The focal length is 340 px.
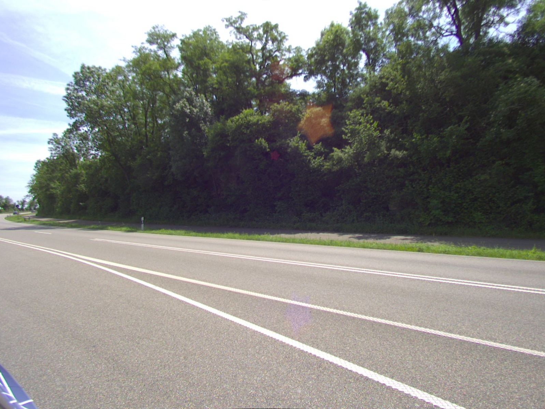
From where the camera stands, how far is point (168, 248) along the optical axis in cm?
1311

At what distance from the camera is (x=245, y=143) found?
25.2m

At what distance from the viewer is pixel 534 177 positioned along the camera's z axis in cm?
1572

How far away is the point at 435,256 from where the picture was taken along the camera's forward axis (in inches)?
387

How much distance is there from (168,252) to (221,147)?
1699 cm

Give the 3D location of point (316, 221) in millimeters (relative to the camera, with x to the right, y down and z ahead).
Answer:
(2943, 1106, 22675)

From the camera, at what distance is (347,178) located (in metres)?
24.6

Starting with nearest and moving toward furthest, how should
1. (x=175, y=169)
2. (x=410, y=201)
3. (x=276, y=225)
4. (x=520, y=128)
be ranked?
(x=520, y=128), (x=410, y=201), (x=276, y=225), (x=175, y=169)

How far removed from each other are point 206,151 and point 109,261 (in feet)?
56.4

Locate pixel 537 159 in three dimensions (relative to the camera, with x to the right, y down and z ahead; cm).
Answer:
(1215, -200, 1576)

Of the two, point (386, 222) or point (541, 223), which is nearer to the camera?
point (541, 223)

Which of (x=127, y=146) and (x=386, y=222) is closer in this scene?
(x=386, y=222)

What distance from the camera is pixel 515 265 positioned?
26.3ft

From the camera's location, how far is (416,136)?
18840mm

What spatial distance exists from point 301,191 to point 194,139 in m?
11.0

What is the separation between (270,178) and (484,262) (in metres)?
19.0

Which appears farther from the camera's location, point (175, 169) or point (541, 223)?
point (175, 169)

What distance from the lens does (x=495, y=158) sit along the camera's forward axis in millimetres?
16466

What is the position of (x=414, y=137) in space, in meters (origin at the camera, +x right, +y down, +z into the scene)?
(7.84, -3.57, 18.87)

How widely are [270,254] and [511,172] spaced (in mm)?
12839

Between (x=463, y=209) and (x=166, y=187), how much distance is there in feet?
93.7

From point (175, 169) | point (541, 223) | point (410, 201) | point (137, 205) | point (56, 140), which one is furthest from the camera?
point (56, 140)

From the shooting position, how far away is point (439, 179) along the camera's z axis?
18208mm
